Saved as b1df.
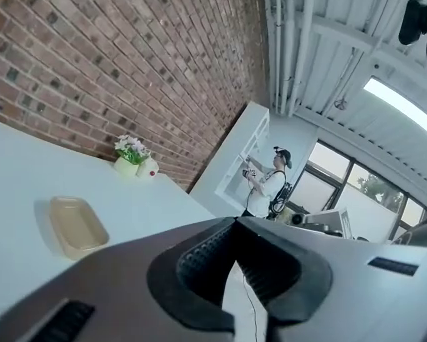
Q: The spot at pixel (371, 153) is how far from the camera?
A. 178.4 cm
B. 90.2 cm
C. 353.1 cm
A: A. 178.4 cm
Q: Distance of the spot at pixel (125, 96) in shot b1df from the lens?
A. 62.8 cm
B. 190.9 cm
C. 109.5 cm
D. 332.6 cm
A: A. 62.8 cm
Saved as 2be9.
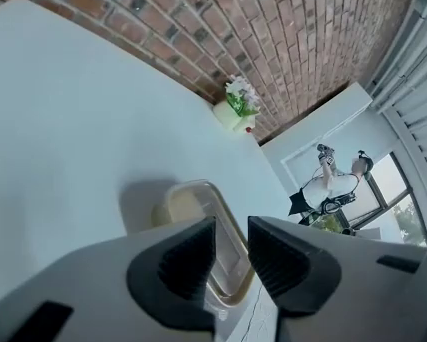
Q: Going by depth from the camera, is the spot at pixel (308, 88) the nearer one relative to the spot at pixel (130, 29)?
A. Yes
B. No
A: B. No
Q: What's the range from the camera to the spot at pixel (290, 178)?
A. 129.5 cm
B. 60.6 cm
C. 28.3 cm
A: A. 129.5 cm
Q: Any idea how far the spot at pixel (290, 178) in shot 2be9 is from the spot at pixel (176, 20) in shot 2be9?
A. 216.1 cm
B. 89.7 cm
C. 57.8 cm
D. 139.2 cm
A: D. 139.2 cm
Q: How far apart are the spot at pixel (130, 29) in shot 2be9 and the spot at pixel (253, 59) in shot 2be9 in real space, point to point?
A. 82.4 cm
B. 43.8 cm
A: B. 43.8 cm
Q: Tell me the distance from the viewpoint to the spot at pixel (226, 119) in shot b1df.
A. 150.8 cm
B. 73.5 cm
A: A. 150.8 cm
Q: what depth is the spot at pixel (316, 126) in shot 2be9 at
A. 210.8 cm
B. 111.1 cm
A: B. 111.1 cm
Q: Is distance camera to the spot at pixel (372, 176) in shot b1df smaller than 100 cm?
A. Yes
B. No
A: B. No
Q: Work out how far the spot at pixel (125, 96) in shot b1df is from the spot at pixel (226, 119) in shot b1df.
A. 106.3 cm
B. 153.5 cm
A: A. 106.3 cm
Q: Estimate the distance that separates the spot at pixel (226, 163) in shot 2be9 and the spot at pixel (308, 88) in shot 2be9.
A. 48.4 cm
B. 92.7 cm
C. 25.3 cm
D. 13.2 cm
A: B. 92.7 cm
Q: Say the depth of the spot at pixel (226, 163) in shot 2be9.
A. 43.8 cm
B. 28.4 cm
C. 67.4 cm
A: A. 43.8 cm
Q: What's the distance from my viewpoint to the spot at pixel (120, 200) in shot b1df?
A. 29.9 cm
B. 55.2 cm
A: B. 55.2 cm
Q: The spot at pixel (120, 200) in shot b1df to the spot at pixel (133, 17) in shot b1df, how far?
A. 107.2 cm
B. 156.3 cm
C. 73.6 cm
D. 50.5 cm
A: C. 73.6 cm
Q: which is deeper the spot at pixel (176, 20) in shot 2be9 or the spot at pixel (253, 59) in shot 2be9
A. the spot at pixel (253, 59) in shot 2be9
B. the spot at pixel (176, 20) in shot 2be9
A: A. the spot at pixel (253, 59) in shot 2be9
